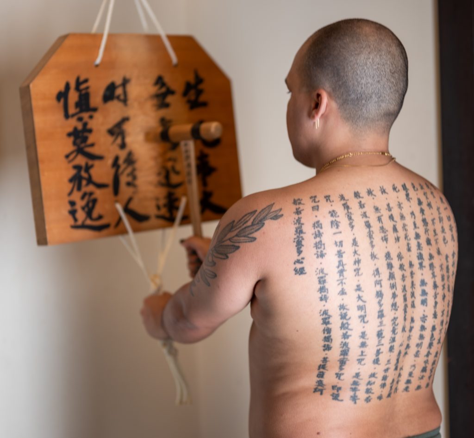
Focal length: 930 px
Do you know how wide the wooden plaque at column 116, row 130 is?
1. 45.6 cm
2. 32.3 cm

1

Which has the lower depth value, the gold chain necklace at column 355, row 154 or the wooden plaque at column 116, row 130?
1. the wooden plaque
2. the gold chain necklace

2

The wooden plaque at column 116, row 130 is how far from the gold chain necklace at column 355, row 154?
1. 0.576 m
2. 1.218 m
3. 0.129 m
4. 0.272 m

1

